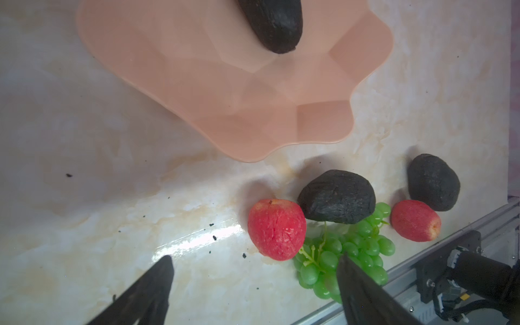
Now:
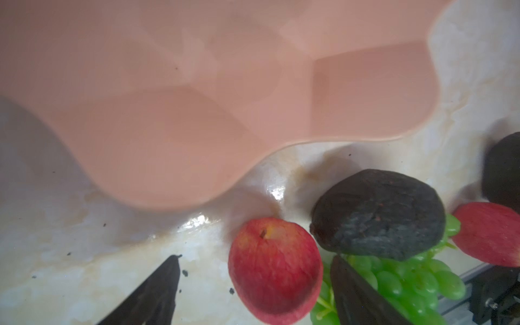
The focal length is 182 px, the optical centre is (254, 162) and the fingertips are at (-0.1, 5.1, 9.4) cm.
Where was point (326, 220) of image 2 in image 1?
[306, 198]
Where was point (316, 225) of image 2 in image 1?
[301, 202]
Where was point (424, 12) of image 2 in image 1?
[347, 87]
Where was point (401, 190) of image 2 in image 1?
[348, 178]
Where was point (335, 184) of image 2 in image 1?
[311, 180]
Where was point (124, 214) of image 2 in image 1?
[181, 191]
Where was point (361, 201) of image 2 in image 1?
[326, 185]
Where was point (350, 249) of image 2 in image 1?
[321, 213]
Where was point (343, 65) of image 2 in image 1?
[311, 109]
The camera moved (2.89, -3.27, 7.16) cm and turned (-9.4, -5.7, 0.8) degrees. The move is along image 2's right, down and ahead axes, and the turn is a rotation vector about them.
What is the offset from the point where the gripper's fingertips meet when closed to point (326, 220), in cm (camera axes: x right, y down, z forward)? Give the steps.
Match in image 1: (306, 198)
Lens distortion: small
Without the rotation = (306, 198) rotated by (9.4, 5.7, -0.8) degrees = (325, 167)
Disparity in y = 167 - 220 = -53 px
Pixels from centre = 167 - 162 = 5 px
Depth = (focal length * move down - pixels from centre * move ahead) / disparity = (182 * (-3.27) - 5 * 7.16) / (-53) = (-595.14 - 35.8) / (-53) = -630.94 / (-53) = 11.9 cm
Right of the camera ~ 4.7 cm
Down from the camera ~ 3.6 cm
Offset = (right, down, depth) - fingertips = (4.7, 3.6, 11.9) - (-0.1, 5.1, 9.4) = (4.8, -1.5, 2.5) cm
Is that point where the fingertips would close? no
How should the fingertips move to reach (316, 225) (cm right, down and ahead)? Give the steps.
Match in image 1: (301, 202)
Lens distortion: small
Without the rotation = (301, 202) rotated by (9.4, 5.7, -0.8) degrees = (320, 171)
Disparity in y = 171 - 225 = -54 px
Pixels from centre = 171 - 162 = 9 px
Depth = (focal length * move down - pixels from centre * move ahead) / disparity = (182 * (-3.27) - 9 * 7.16) / (-54) = (-595.14 - 64.44) / (-54) = -659.58 / (-54) = 12.2 cm
Right of the camera ~ 4.2 cm
Down from the camera ~ 4.0 cm
Offset = (right, down, depth) - fingertips = (4.2, 4.0, 12.2) - (-0.1, 5.1, 9.4) = (4.3, -1.1, 2.8) cm
Is that point where the fingertips would close? no
